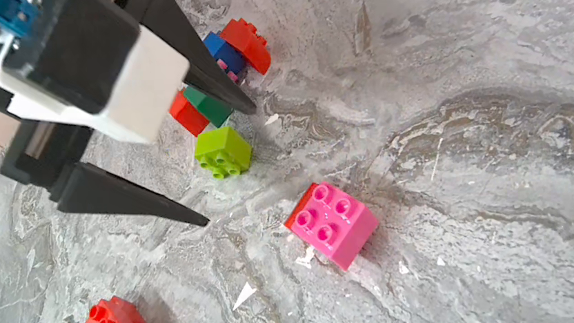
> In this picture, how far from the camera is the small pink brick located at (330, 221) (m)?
0.25
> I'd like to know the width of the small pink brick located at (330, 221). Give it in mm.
44
